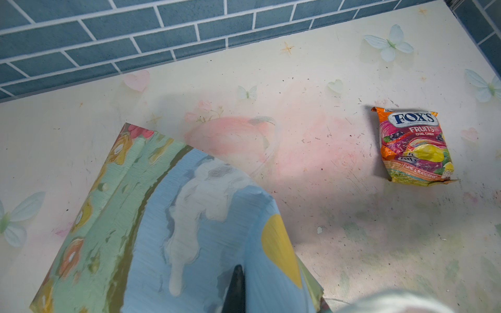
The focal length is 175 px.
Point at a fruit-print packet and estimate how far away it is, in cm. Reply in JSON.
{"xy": [415, 146], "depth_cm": 31.9}
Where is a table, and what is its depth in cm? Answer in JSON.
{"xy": [298, 81], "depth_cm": 38.6}
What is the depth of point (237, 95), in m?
0.371
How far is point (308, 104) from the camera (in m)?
0.373
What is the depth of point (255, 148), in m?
0.345
